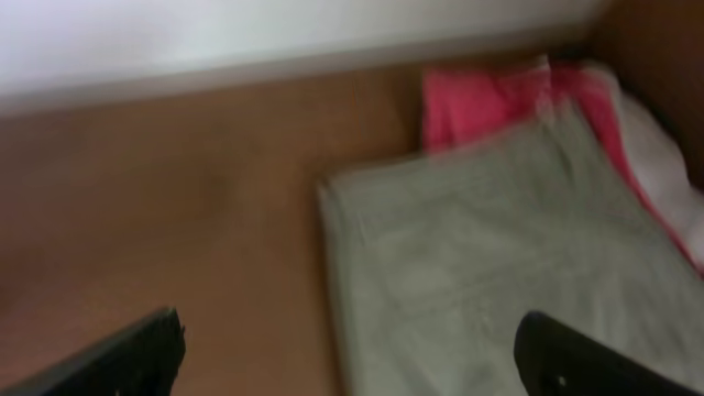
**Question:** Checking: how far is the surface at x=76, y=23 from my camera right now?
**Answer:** 28.2 centimetres

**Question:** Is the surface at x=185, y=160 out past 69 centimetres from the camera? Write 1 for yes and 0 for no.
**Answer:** 0

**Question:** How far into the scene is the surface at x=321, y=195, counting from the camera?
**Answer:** 32.6 centimetres

